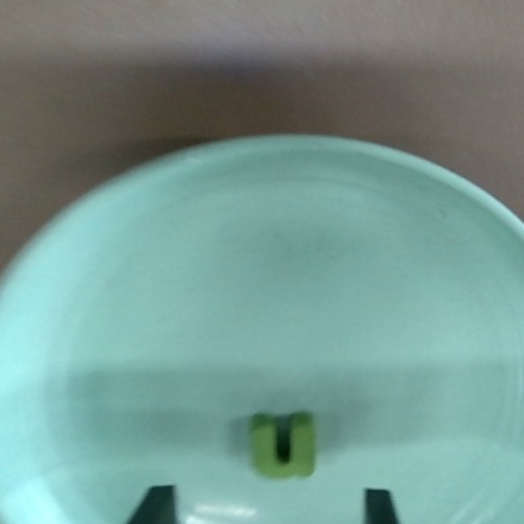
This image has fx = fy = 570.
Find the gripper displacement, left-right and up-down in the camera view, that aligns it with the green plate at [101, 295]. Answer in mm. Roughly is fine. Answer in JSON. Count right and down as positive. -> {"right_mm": -54, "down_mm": -62}
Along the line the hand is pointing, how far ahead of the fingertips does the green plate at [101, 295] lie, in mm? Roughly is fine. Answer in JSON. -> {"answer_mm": 20}
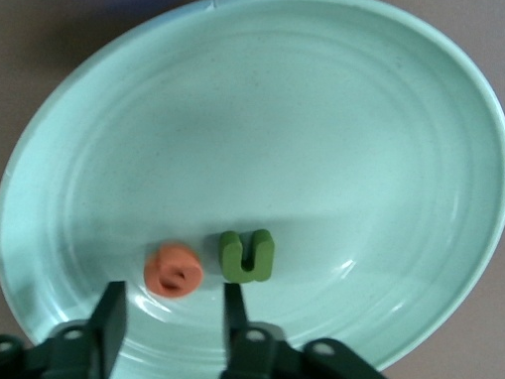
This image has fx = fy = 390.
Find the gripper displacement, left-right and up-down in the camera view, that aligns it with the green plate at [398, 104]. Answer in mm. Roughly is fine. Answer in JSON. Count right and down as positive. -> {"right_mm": 86, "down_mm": -84}
